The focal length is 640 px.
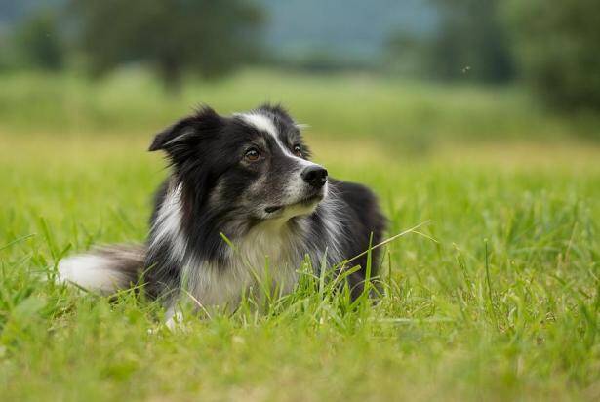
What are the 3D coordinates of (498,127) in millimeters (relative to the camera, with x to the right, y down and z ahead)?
(6926, -2576, 22484)

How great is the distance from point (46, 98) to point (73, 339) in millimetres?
22420

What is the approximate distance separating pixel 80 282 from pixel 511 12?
18163 millimetres

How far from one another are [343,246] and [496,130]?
1995 centimetres

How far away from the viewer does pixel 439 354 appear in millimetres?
2391

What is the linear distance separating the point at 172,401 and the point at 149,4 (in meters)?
19.1

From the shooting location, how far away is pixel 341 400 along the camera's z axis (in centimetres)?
211

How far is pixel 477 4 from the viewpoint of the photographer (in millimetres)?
26375

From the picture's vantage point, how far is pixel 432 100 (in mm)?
25406

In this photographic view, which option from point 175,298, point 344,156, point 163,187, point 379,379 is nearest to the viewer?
point 379,379

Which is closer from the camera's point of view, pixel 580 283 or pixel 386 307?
pixel 386 307

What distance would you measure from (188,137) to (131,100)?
22.7 meters

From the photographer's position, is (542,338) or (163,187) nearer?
(542,338)

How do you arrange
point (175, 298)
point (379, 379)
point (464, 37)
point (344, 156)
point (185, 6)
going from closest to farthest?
point (379, 379)
point (175, 298)
point (344, 156)
point (185, 6)
point (464, 37)

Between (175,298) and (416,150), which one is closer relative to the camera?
(175,298)

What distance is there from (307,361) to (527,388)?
2.49 ft

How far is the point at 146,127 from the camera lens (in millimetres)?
21297

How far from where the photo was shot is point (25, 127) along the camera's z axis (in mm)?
19594

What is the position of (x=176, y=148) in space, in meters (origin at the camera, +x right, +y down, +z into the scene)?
(-0.63, -0.27, 3.29)

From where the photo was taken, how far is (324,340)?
2531 millimetres

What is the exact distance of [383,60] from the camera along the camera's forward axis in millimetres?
36188

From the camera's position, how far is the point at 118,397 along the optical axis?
2.09 metres

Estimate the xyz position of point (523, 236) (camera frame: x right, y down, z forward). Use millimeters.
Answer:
(1511, 241, 4348)
